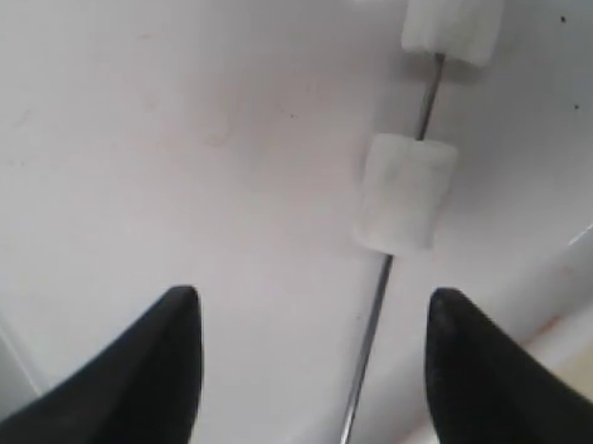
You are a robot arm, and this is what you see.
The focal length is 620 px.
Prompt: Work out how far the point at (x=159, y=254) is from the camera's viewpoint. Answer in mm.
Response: 169 mm

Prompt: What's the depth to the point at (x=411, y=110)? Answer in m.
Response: 0.151 m

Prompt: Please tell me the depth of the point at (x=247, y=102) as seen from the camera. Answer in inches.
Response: 6.3 in

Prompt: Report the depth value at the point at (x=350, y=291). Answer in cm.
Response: 15.7 cm

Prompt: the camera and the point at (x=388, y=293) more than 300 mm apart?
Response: no

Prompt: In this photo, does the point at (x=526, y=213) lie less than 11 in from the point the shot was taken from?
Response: yes

